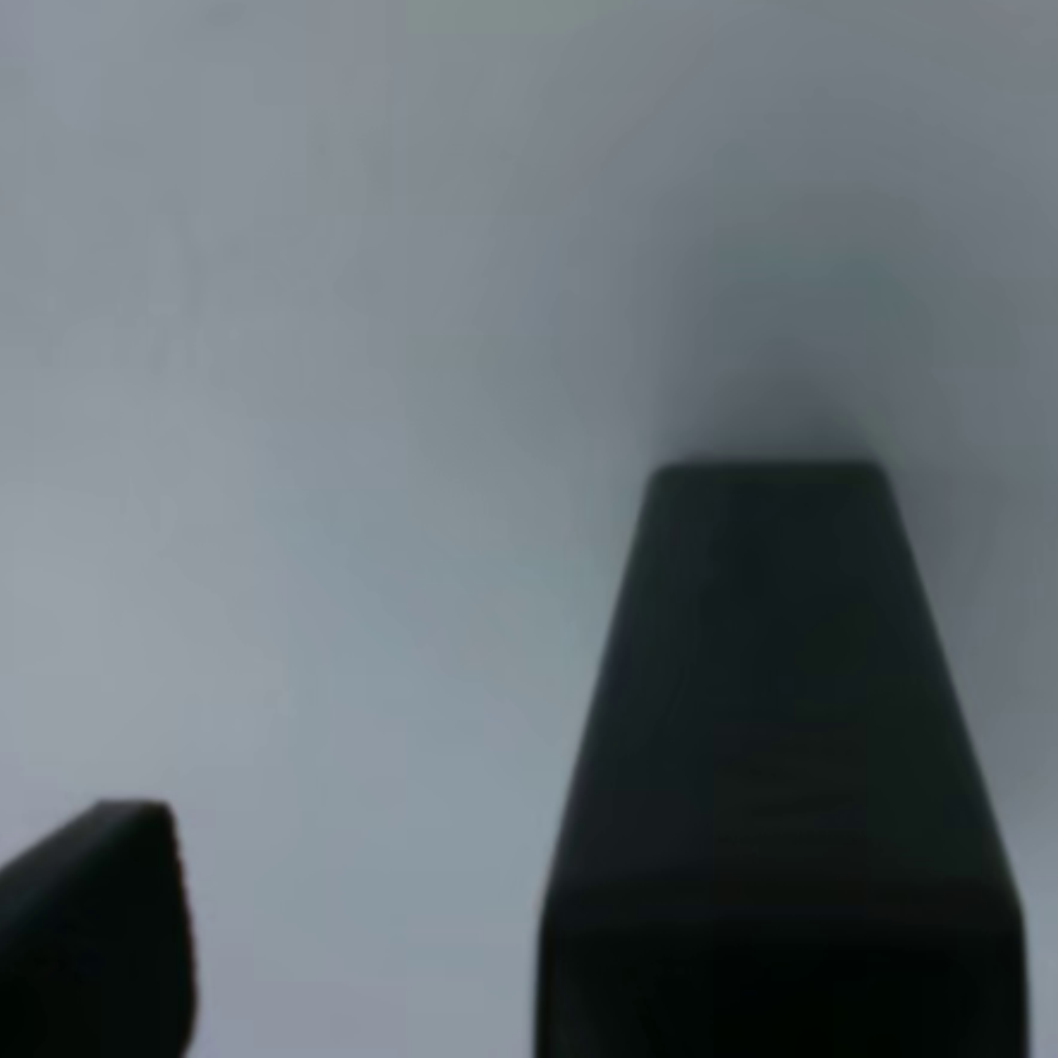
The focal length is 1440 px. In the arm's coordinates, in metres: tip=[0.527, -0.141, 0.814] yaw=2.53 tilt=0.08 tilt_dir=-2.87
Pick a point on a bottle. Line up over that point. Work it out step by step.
Bottle: at (774, 726)
Going straight down, the gripper lands at: (767, 863)
Gap right in the image ≈ 0.001 m
Gap up in the image ≈ 0.011 m
Image right, in the arm's axes = (cos(yaw), sin(yaw)) = (cos(2.53), sin(2.53)) = (-0.819, 0.574)
Image up, in the arm's axes = (-sin(yaw), cos(yaw)) = (-0.574, -0.819)
Move = gap right × image right + gap up × image up = 0.001 × (-0.819, 0.574) + 0.011 × (-0.574, -0.819) = (-0.007, -0.008) m
New position = tip + move = (0.527, -0.141) + (-0.007, -0.008) = (0.520, -0.149) m
Length of the move = √((-0.007)² + (-0.008)²) = 0.011 m
Lined up to begin with (within 0.02 m)? 0.011 < 0.02, so yes
